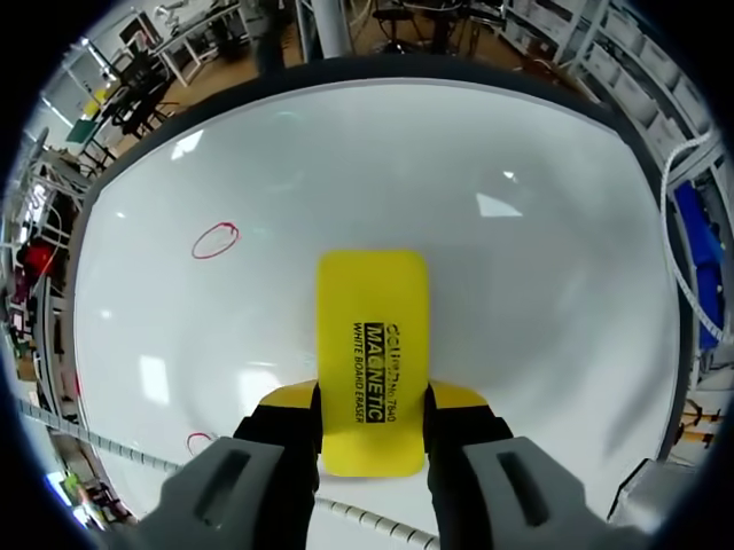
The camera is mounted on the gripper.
Input: Does the point at (471, 228) lie beyond 22 centimetres of the camera?
A. No B. Yes
Output: A. No
Input: Can you measure the point at (414, 460) to the point at (367, 399)?
A. 4 centimetres B. 8 centimetres C. 6 centimetres
Output: A. 4 centimetres
Input: How far do you reckon the point at (459, 171) is from the point at (492, 251)?
A. 9 centimetres B. 6 centimetres
Output: B. 6 centimetres
